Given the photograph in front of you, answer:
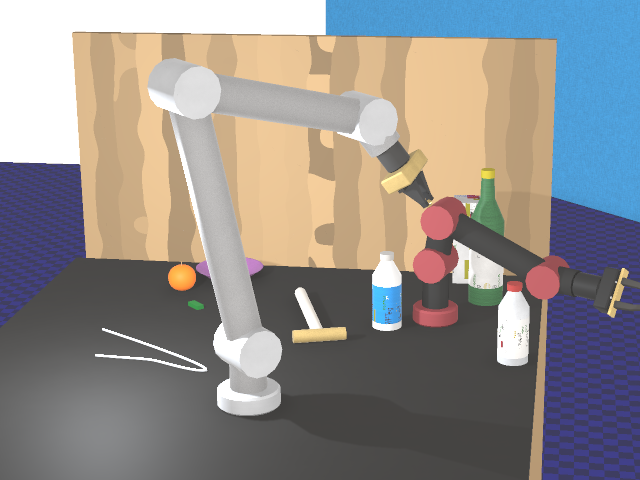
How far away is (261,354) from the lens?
2618 millimetres

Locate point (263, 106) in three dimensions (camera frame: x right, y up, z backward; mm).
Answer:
(-99, 235, -2541)

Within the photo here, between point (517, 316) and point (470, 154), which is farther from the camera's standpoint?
point (470, 154)

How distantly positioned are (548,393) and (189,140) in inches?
103.43

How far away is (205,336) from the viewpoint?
303.1 centimetres

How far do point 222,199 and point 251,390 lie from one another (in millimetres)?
374

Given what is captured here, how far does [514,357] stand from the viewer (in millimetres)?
2847

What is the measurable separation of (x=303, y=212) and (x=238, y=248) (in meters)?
0.992

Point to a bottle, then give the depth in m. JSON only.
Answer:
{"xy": [479, 265], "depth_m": 3.166}

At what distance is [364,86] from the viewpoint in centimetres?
342.2

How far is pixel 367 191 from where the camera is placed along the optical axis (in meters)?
3.497

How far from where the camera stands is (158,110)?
3.527 m

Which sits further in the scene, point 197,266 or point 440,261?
point 197,266

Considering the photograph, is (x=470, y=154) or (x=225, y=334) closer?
(x=225, y=334)

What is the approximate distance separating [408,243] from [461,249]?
0.763ft

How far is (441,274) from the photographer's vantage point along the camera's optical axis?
3.025 metres

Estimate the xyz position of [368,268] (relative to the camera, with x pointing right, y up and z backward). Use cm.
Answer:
(11.9, -7.0, -355.4)

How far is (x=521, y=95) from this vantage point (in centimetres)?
336.5
